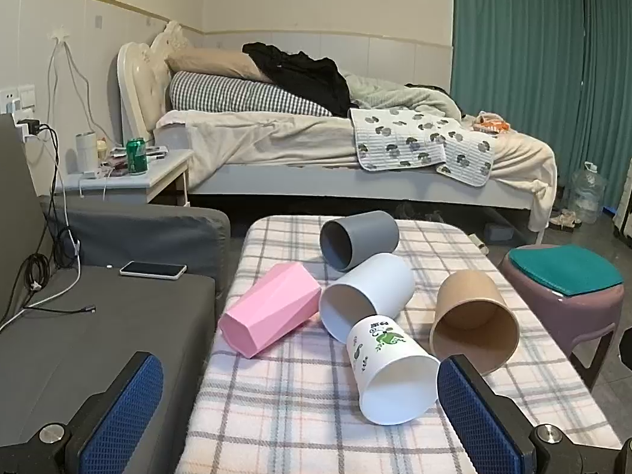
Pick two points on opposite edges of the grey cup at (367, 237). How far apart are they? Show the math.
Actual size ≈ 11.6 cm
Endpoints: (321, 250), (398, 230)
Size in pixels = sqrt((398 - 321)^2 + (250 - 230)^2) = 80 px
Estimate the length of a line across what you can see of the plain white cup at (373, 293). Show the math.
Actual size ≈ 11.3 cm
Endpoints: (325, 325), (411, 269)
Size in pixels = sqrt((411 - 325)^2 + (325 - 269)^2) = 103 px
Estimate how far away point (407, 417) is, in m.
0.28
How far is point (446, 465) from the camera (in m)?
0.24
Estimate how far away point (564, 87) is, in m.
2.66
